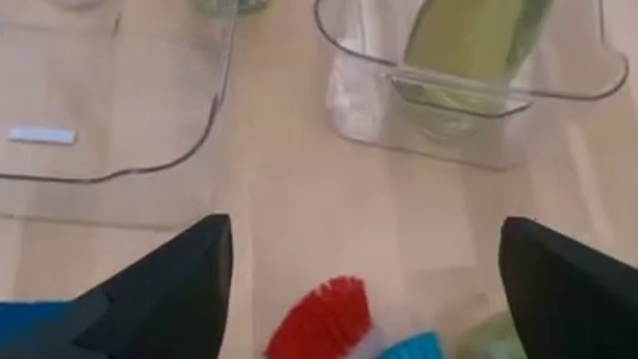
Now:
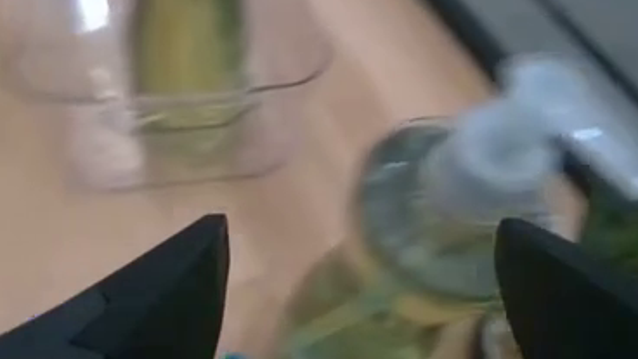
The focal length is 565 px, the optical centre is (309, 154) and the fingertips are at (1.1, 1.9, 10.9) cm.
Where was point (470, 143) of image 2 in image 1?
out of view
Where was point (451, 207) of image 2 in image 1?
out of view
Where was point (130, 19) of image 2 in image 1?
out of view
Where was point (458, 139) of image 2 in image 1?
out of view
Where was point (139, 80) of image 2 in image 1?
[410, 48]
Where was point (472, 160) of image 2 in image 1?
out of view
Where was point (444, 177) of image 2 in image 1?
out of view
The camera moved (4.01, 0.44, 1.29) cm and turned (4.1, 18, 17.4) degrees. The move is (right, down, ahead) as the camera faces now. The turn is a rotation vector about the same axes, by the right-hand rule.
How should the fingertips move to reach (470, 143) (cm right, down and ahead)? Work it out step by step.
Match in image 1: out of view, so can't triangulate
Estimated depth ~ 14.6 cm
Right of the camera = (x - centre x) * depth / focal length = (470 - 309) * 14.6 / 565 = 4.2 cm
Down from the camera = (y - centre y) * depth / focal length = (143 - 154) * 14.6 / 565 = -0.3 cm
From the fingertips = (right, down, depth) - fingertips = (4.2, -0.3, 14.6) - (1.1, 1.9, 10.9) = (3.1, -2.2, 3.7) cm
Between the fingers? no
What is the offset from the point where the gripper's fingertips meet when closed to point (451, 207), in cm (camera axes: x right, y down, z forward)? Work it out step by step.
Match in image 1: out of view, so can't triangulate
Estimated depth ~ 15.1 cm
Right of the camera = (x - centre x) * depth / focal length = (451 - 309) * 15.1 / 565 = 3.8 cm
Down from the camera = (y - centre y) * depth / focal length = (207 - 154) * 15.1 / 565 = 1.4 cm
From the fingertips = (right, down, depth) - fingertips = (3.8, 1.4, 15.1) - (1.1, 1.9, 10.9) = (2.7, -0.5, 4.2) cm
Between the fingers? no
